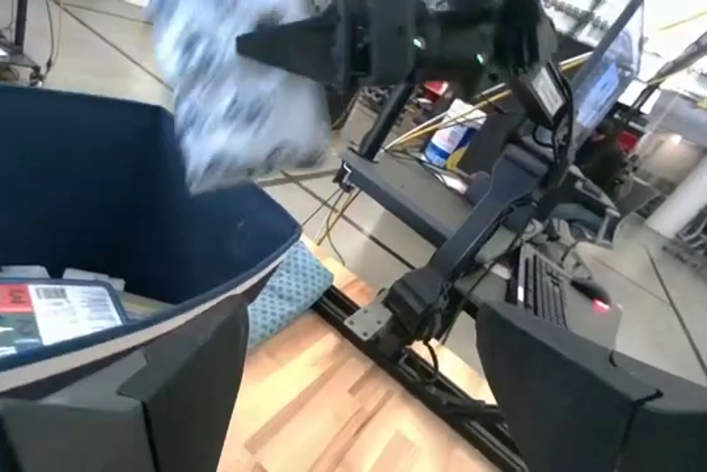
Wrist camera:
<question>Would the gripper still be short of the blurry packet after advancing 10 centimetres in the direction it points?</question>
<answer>Yes</answer>
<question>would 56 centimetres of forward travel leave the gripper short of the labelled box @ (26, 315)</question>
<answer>No</answer>
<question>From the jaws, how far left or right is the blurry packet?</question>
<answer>Left 7.0 centimetres</answer>
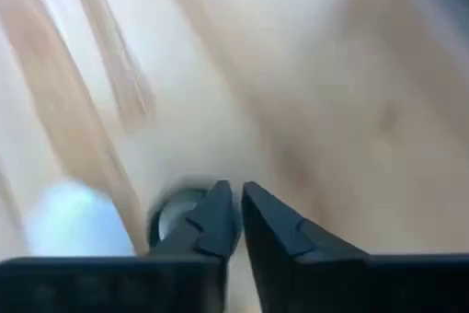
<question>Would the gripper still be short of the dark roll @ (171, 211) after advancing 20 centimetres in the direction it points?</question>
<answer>No</answer>
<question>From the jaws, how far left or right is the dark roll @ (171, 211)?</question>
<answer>Left 4.0 centimetres</answer>
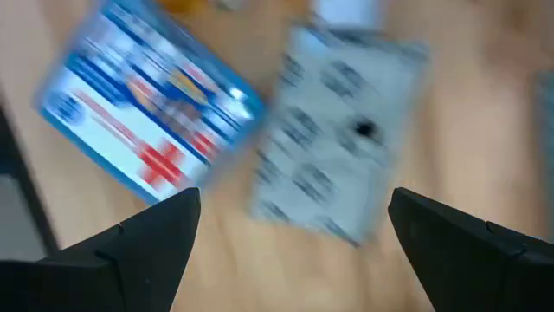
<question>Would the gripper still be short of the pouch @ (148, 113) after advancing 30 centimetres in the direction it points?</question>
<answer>No</answer>
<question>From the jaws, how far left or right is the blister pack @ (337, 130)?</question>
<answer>Right 3.9 centimetres</answer>
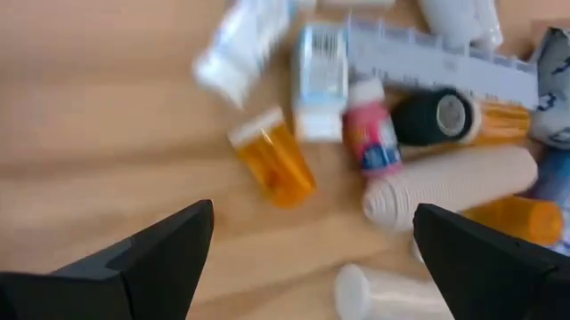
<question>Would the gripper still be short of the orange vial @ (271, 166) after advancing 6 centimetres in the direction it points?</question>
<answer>Yes</answer>
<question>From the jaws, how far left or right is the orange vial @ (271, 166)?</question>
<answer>Left 2.3 centimetres</answer>
